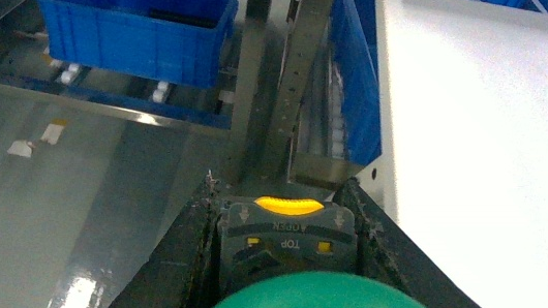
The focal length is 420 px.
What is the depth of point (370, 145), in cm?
72.3
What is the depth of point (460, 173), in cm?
34.2
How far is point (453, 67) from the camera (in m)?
0.423
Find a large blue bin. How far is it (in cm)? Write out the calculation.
Position in the image: (154, 27)
Opposite edges: (41, 6), (224, 40)
Size in pixels = sqrt((224 - 41)**2 + (40 - 6)**2) = 186 px
Real size ~ 41.3 cm
Depth = focal length * real size / size in pixels = 420 * 41.3 / 186 = 93.3 cm
